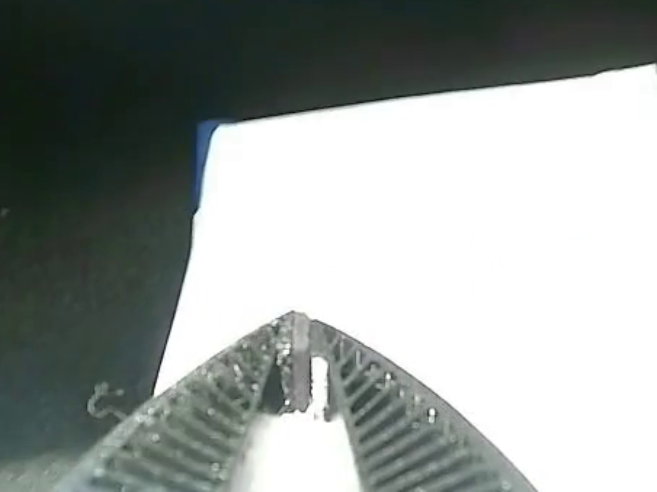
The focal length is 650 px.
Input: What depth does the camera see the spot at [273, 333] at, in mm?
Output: 125
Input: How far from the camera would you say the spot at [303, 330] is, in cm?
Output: 12.7
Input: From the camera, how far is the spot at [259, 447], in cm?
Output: 10.4
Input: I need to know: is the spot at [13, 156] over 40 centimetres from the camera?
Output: no
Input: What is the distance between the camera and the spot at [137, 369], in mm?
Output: 268
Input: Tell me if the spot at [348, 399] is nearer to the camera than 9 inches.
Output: yes
